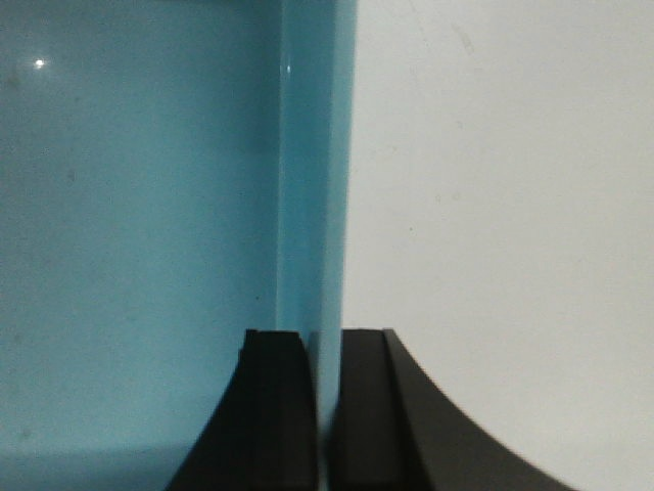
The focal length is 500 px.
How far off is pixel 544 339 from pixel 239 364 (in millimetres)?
152

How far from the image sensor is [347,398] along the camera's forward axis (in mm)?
88

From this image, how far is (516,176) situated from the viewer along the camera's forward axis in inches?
7.87

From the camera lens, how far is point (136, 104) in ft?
0.546

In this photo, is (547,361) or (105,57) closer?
(105,57)

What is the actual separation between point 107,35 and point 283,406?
13.8 cm

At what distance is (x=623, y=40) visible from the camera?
0.209 m

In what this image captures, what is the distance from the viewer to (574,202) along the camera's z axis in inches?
8.04

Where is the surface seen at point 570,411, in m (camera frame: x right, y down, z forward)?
(0.102, 0.077, 0.213)

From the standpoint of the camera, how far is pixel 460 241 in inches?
7.84

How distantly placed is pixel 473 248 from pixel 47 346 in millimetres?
156

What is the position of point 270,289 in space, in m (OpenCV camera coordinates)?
(-0.020, 0.022, 0.181)

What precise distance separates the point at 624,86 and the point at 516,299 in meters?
0.098

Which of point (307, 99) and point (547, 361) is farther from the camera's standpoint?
point (547, 361)

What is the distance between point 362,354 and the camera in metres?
0.098

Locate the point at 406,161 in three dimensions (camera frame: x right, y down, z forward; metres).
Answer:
(0.031, -0.026, 0.196)

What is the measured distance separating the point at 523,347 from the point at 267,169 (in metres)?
0.125

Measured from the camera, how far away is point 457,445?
0.236 feet

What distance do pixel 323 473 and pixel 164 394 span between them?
11.7 cm

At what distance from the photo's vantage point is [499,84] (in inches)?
7.79

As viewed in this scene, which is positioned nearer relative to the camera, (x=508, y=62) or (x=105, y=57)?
(x=105, y=57)
